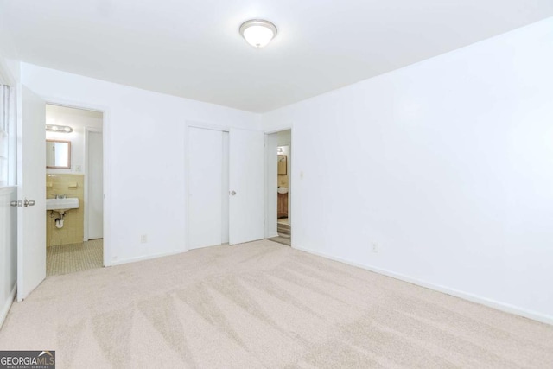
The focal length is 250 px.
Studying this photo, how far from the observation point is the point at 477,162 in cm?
229

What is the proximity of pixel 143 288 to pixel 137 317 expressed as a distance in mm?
601

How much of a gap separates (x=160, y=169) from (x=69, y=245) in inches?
90.4

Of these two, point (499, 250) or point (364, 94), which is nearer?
point (499, 250)

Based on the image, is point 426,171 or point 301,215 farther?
point 301,215

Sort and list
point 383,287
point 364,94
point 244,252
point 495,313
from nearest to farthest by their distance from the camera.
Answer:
point 495,313
point 383,287
point 364,94
point 244,252

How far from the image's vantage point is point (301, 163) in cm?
395

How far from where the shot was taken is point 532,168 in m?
2.03

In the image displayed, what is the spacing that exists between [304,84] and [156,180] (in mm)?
2391

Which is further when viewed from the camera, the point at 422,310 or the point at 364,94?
the point at 364,94

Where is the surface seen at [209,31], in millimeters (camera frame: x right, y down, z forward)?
(-553, -1263, 2088)

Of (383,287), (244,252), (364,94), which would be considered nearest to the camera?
(383,287)

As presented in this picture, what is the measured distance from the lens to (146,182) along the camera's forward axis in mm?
3449

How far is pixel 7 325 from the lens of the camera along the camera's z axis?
1.89 meters

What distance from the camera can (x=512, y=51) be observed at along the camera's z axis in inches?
82.9

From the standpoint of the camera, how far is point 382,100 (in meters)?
2.96

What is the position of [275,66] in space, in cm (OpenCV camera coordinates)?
(-1, -127, 273)

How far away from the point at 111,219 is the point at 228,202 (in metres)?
1.71

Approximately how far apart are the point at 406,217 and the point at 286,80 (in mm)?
2120

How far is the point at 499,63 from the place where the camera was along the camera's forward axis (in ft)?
7.11

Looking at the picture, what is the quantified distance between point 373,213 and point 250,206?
7.19 feet

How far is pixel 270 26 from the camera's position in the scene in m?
1.98

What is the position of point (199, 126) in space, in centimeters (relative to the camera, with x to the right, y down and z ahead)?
(-122, -91, 397)
